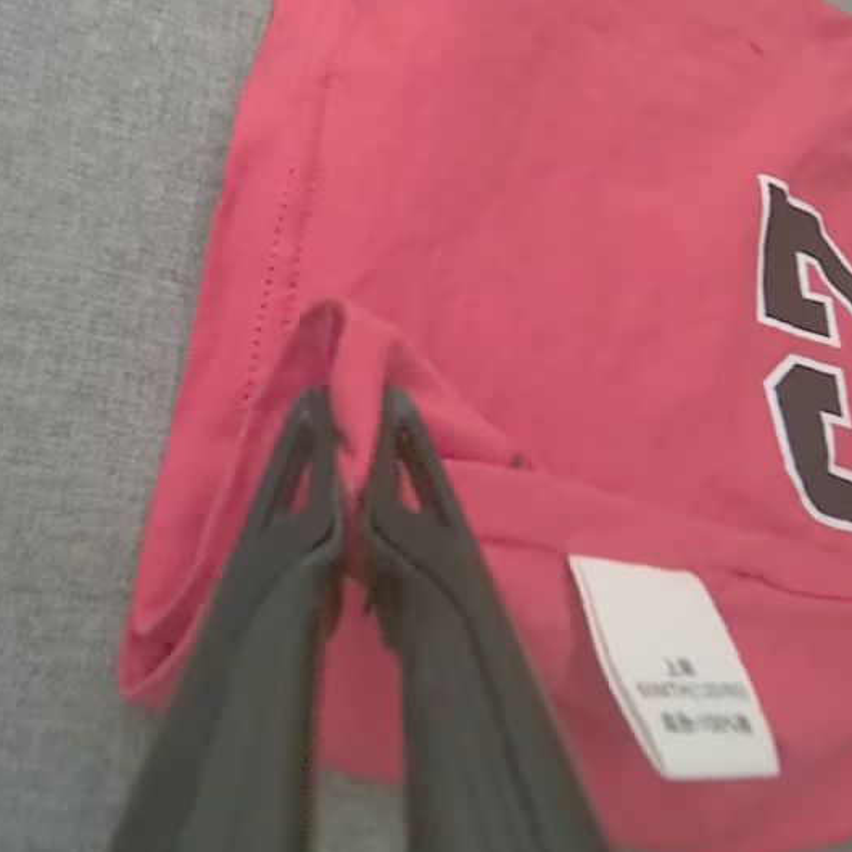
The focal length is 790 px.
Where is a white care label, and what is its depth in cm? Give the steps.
Position in the image: (674, 672)
Edges: (624, 562), (725, 780)
Apparent span = √((725 − 624)² + (780 − 562)²) = 240 px
True span ≈ 3.4 cm
Depth = focal length × true span ÷ apparent span = 790 × 3.4 ÷ 240 = 11.2 cm
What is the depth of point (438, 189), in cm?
15.9
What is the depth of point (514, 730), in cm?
6.1
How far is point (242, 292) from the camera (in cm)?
13.3
